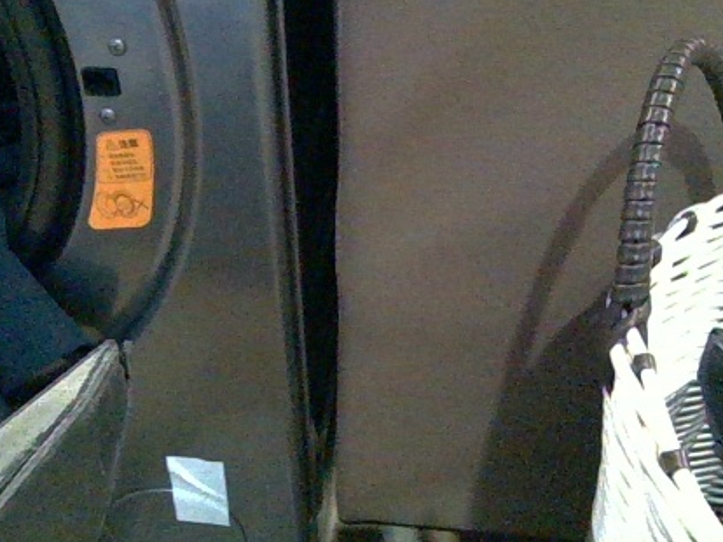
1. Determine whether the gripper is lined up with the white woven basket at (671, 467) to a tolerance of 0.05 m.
no
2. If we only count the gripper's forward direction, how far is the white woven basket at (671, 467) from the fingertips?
about 0.051 m
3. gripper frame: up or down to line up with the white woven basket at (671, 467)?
down
